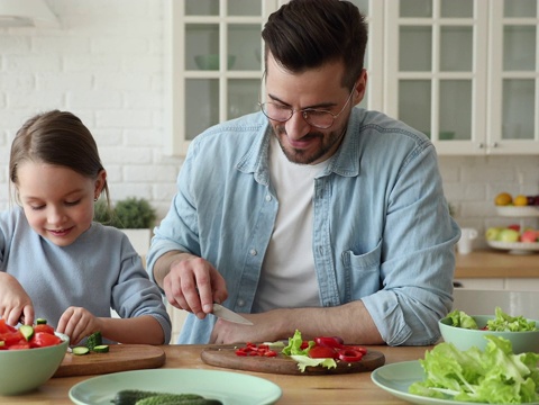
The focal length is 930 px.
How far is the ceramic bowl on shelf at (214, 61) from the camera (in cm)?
386.1
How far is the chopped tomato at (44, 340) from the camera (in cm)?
147.8
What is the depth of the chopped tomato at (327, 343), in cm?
167.6
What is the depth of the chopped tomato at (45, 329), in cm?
150.9
